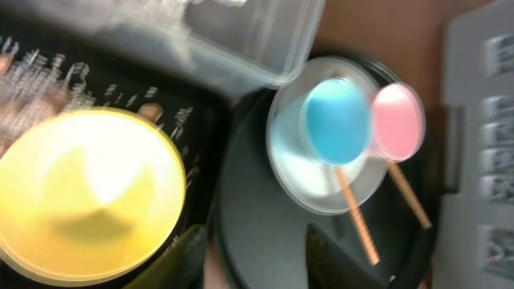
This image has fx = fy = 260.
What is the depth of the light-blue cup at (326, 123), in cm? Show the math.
Real span: about 7.5 cm
Edge pixels: (306, 94), (352, 160)
Apparent span = sqrt((352 - 306)^2 + (160 - 94)^2) = 80 px
Distance from the camera = focal length * real span / apparent span = 260 * 7.5 / 80 = 24.4 cm
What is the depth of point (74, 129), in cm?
21.5
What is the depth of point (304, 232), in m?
0.316
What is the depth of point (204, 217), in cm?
25.4
